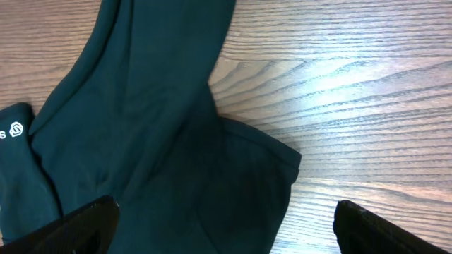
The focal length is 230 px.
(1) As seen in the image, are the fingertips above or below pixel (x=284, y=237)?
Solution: above
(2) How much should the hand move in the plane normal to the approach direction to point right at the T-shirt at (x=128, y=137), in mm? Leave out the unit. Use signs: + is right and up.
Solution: [-106, -47]
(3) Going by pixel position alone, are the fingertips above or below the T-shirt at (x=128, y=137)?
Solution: below
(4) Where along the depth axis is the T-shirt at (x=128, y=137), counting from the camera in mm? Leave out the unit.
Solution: 247
